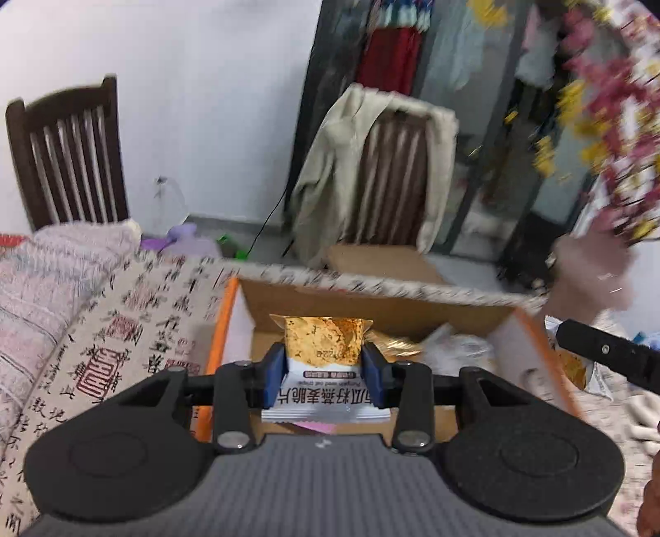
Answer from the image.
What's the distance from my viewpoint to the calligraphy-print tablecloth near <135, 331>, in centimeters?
26.6 centimeters
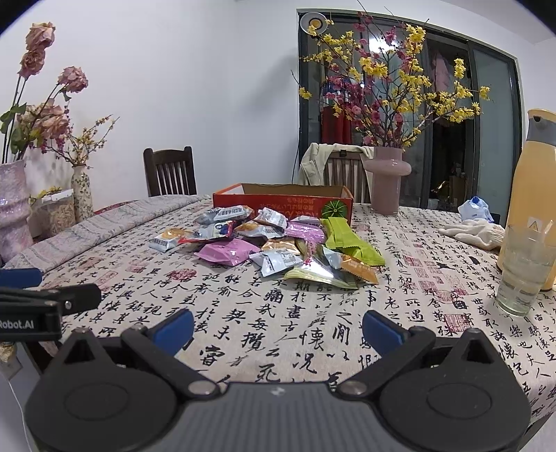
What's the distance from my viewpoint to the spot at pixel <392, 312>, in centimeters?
26.2 centimeters
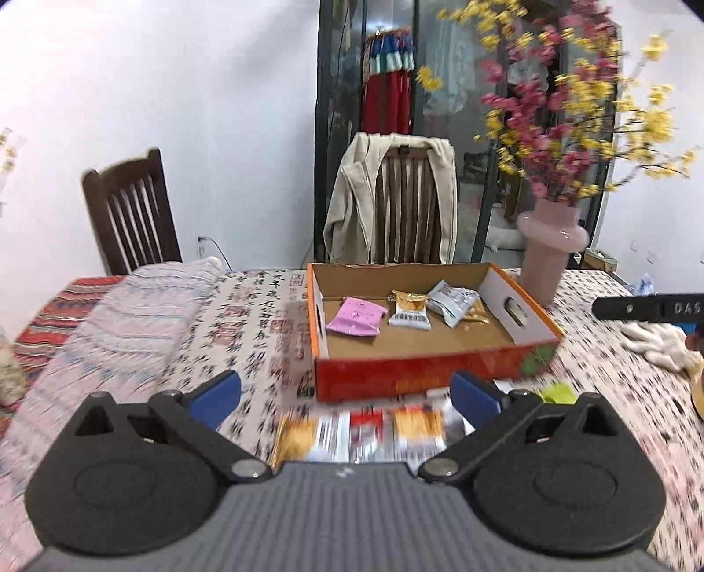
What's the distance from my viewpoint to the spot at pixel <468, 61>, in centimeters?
180.2 centimeters
